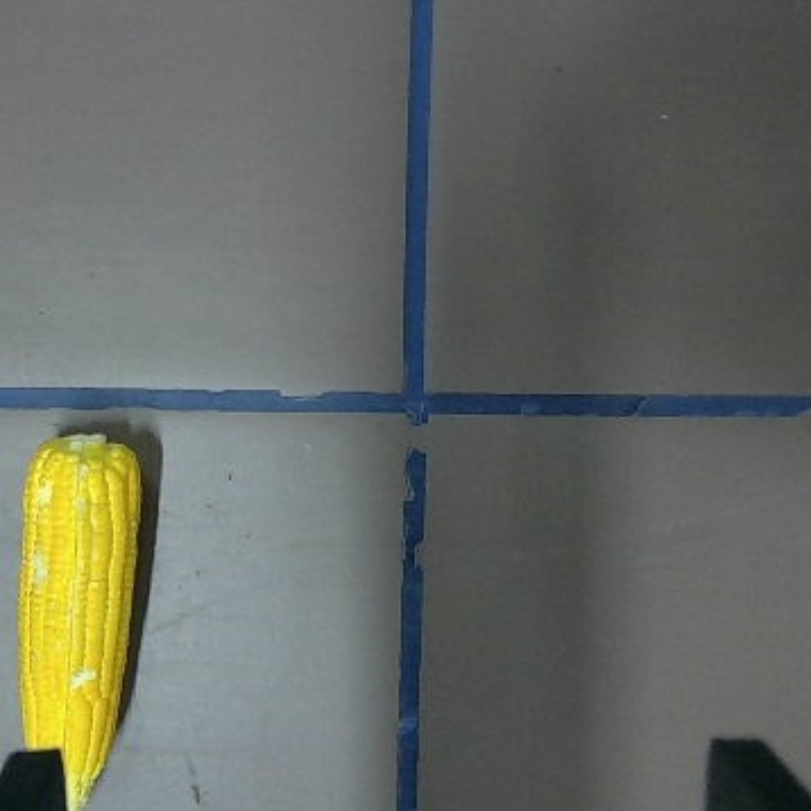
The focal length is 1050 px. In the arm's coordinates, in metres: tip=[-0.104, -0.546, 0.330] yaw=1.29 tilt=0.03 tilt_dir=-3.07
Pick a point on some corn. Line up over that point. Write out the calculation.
Corn: pixel (80, 492)
Spot straight below the gripper: (337, 459)
Offset right in the image ≈ -0.111 m
Offset up in the image ≈ -0.006 m
Image right, in the arm's axes = (cos(yaw), sin(yaw)) = (cos(1.29), sin(1.29)) = (0.277, 0.961)
Image up, in the arm's axes = (-sin(yaw), cos(yaw)) = (-0.961, 0.277)
Move = offset right · image right + offset up · image up = -0.111 · (0.277, 0.961) + (-0.006) · (-0.961, 0.277) = (-0.025, -0.108) m
New position = tip + move = (-0.104, -0.546) + (-0.025, -0.108) = (-0.129, -0.654) m
Distance to move = √((-0.025)² + (-0.108)²) = 0.111 m
Already lined up (within 0.02 m)? 0.111 ≥ 0.02, so no
